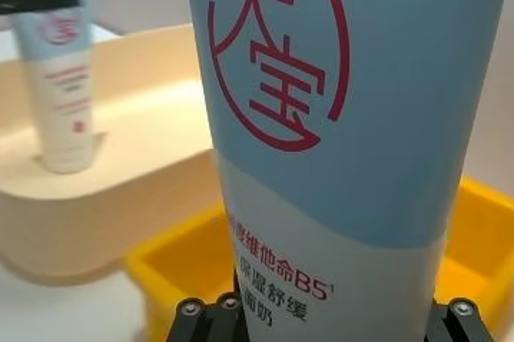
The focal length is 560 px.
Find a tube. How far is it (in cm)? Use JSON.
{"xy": [52, 40], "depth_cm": 45.9}
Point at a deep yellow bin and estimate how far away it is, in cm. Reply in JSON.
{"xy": [494, 231], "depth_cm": 41.7}
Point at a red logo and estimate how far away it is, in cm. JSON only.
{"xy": [278, 113], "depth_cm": 9.5}
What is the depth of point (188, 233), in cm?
35.0
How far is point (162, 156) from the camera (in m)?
0.56
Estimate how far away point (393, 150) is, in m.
0.09
